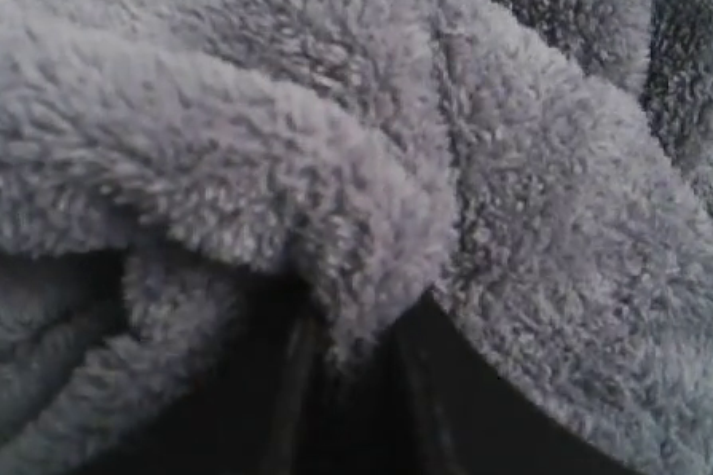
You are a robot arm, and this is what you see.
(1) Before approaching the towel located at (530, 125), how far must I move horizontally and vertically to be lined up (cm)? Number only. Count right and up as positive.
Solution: [+2.8, +3.6]
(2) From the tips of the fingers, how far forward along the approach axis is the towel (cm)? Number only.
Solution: 1.5
